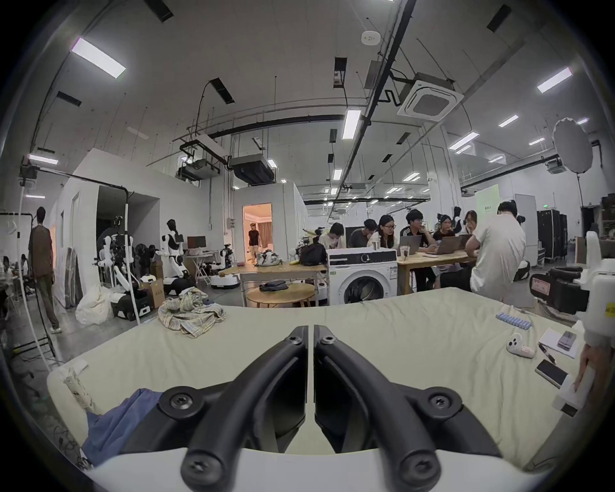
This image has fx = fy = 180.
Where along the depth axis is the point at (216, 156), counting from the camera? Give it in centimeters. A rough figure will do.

460 cm

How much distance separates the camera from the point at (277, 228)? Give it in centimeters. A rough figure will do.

646 cm

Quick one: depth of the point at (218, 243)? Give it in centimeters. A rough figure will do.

574 cm

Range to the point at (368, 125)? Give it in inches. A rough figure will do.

142 in

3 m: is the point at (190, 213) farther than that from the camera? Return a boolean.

True

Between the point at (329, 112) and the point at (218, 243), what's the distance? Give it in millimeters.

5614 mm

